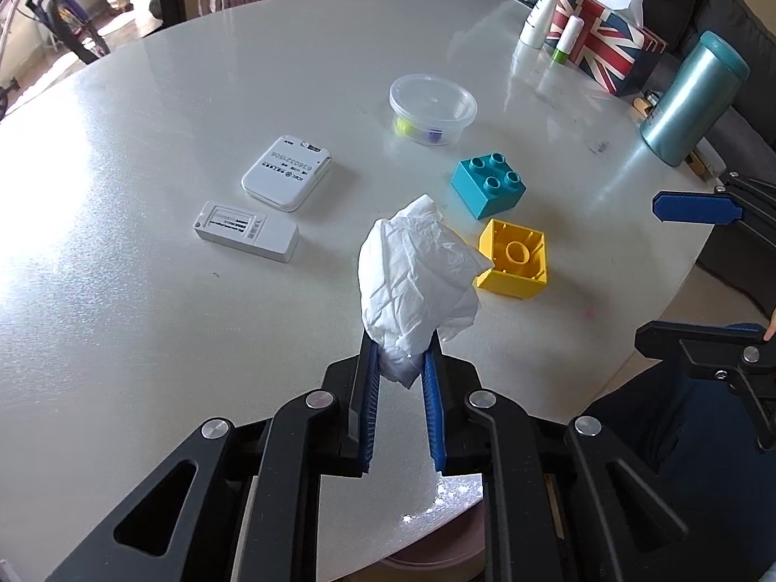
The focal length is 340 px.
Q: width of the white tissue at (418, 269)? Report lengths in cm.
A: I'd estimate 5 centimetres.
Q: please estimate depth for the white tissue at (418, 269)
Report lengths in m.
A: Roughly 0.11 metres.
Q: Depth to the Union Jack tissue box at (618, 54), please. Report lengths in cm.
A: The Union Jack tissue box at (618, 54) sits about 30 centimetres away.
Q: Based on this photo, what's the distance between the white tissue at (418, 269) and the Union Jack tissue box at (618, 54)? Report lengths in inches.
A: They're about 16 inches apart.
